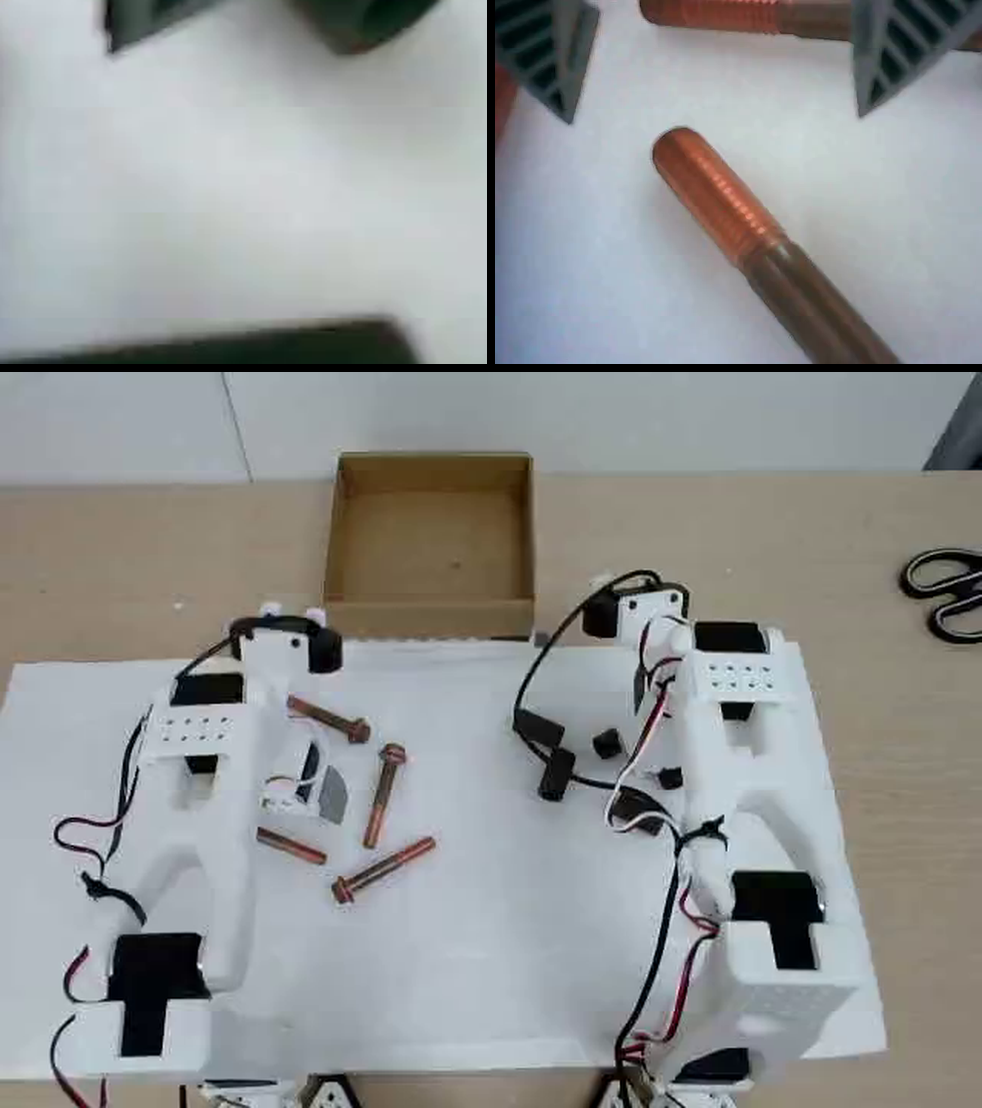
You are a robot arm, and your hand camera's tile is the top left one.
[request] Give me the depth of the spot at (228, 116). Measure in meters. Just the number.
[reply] 0.151
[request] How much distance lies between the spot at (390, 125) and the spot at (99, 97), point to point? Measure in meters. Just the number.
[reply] 0.057
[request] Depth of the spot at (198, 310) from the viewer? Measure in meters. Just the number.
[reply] 0.163
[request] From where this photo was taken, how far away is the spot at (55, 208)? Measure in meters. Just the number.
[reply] 0.159
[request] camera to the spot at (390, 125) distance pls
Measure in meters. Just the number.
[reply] 0.149
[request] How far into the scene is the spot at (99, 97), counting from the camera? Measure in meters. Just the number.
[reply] 0.152
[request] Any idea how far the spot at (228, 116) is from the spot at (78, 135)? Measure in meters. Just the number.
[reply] 0.031
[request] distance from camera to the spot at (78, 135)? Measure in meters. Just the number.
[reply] 0.154
